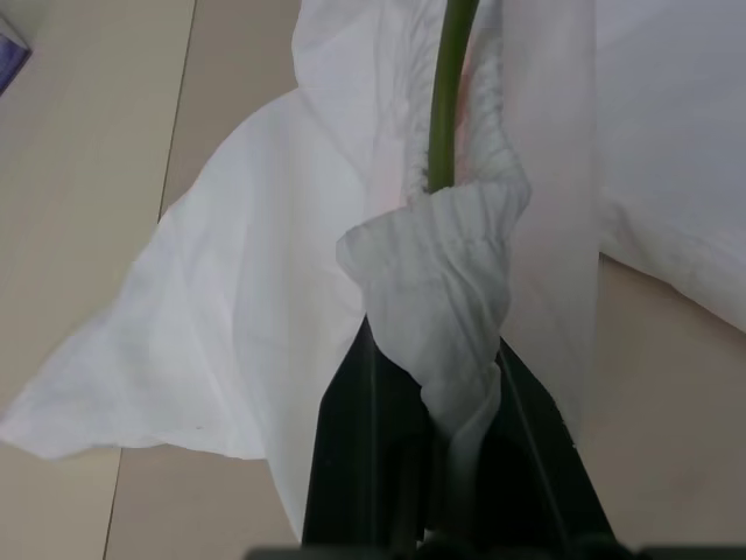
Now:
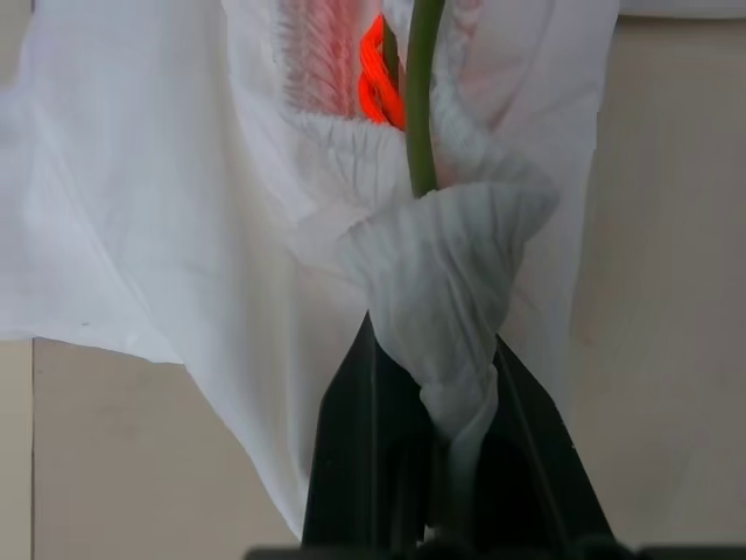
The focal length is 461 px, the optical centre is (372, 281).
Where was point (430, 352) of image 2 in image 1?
moved
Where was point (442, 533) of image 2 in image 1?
on the gripper
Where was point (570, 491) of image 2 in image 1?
on the gripper
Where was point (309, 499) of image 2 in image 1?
on the gripper
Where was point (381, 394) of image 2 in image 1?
on the gripper
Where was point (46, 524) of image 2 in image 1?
out of view
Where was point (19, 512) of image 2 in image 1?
out of view
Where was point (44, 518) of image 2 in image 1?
out of view
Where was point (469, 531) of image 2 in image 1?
on the gripper
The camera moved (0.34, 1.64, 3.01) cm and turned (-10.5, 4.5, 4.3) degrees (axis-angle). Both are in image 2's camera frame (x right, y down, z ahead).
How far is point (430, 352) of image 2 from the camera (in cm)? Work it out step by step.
In image 1: it moved, so can't triangulate
Depth: about 6.1 cm
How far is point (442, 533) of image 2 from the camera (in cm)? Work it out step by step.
In image 1: it moves with the camera, so can't triangulate
Depth: about 6.2 cm
